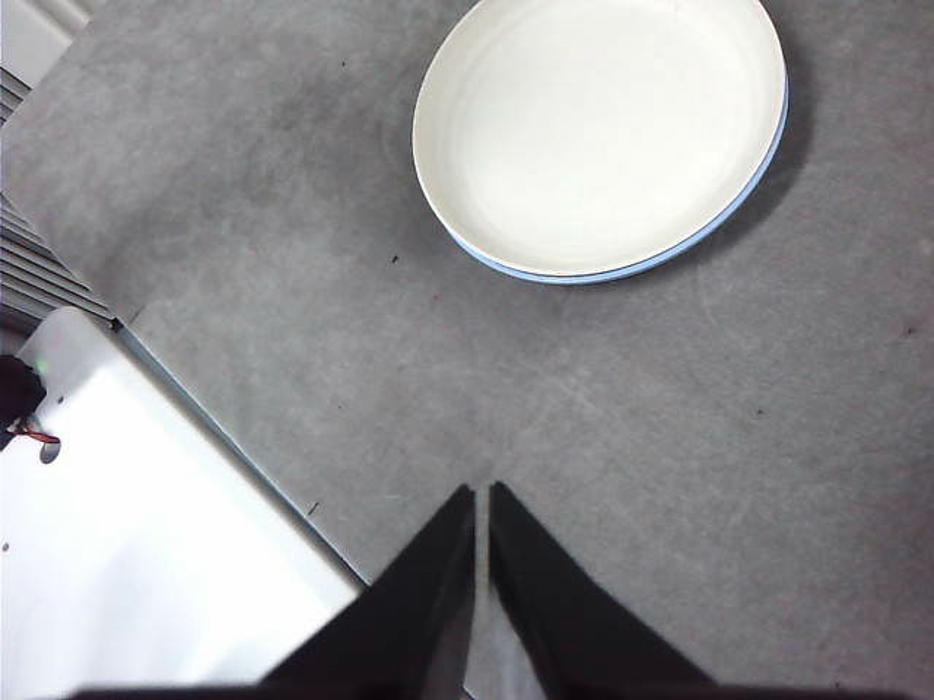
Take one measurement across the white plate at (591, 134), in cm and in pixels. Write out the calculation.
Real span ≈ 20.2 cm
Opposite edges: (413, 141), (777, 141)
Span in the image = 777 − 413 = 364 px
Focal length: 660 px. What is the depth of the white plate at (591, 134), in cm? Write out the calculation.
Distance = focal length × real span ÷ span in the image = 660 × 20.2 ÷ 364 = 36.6 cm
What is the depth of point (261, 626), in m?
0.357
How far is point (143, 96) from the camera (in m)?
0.574
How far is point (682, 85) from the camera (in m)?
0.373
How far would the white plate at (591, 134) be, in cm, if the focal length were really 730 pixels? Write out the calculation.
Distance = focal length × real span ÷ span in the image = 730 × 20.2 ÷ 364 = 40.5 cm
